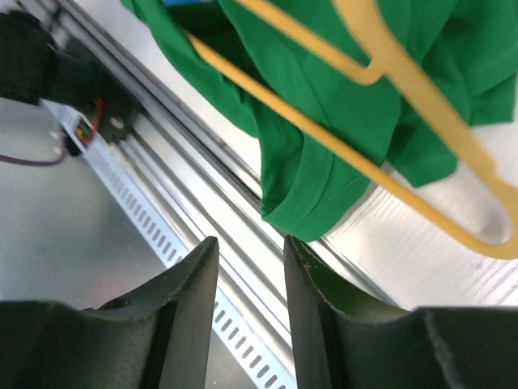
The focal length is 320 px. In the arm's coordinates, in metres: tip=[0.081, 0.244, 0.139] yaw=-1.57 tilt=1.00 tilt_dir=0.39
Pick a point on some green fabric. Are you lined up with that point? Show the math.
Green fabric: pixel (463, 40)
Where the gripper would land, going straight down: (329, 225)
Offset right in the picture ≈ 0.092 m
Offset up in the picture ≈ 0.122 m
Picture right, in the arm's axes = (cos(yaw), sin(yaw)) = (cos(-1.57), sin(-1.57)) = (0.001, -1.000)
Picture up, in the arm's axes = (-sin(yaw), cos(yaw)) = (1.000, 0.001)
Move = offset right × picture right + offset up × picture up = 0.092 × (0.001, -1.000) + 0.122 × (1.000, 0.001) = (0.122, -0.092) m
New position = tip + move = (0.081, 0.244) + (0.122, -0.092) = (0.203, 0.152) m
Distance to move = √(0.122² + (-0.092)²) = 0.153 m
Lined up (within 0.02 m)? 0.153 ≥ 0.02, so no
